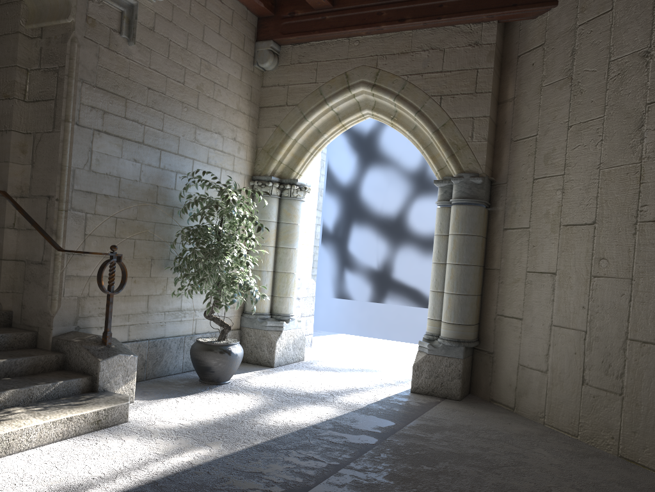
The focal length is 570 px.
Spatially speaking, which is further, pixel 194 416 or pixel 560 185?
pixel 560 185

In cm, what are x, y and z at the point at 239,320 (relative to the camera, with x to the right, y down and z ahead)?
(-82, 45, 528)

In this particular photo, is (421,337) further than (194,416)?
Yes

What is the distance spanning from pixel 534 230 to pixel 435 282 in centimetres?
91

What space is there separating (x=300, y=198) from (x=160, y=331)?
183 cm

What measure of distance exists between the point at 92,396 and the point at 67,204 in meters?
1.20

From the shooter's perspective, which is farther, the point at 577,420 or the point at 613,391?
the point at 577,420

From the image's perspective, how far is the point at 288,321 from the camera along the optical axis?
530 centimetres

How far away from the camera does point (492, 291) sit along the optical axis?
4509 millimetres

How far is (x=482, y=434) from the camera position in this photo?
11.5 feet

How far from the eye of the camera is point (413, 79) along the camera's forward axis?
4635 millimetres

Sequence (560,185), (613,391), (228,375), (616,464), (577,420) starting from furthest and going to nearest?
(228,375)
(560,185)
(577,420)
(613,391)
(616,464)

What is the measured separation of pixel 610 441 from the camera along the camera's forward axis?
3.33 meters

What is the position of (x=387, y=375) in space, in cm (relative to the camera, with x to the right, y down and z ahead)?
(56, 95, 523)

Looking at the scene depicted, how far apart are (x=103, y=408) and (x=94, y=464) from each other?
532 millimetres

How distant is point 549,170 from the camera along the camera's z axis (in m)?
3.99

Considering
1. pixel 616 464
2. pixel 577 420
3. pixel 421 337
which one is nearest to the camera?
pixel 616 464

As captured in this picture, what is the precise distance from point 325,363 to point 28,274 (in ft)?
9.40

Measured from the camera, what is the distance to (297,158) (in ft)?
17.3

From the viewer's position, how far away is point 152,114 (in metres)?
4.09

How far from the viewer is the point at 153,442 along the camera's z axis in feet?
9.40

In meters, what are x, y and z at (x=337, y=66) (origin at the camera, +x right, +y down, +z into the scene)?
(0.09, -1.80, 4.95)

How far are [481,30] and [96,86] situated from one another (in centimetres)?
287
